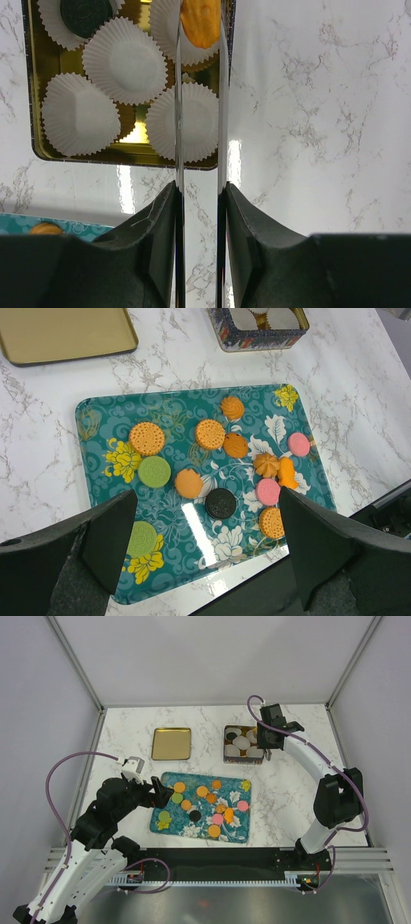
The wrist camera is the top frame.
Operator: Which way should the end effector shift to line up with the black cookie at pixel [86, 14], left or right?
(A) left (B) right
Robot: A
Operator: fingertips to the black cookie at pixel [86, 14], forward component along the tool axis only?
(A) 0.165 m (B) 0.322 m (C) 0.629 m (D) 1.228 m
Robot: A
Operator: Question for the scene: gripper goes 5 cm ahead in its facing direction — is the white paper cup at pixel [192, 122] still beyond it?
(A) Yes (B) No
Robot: A
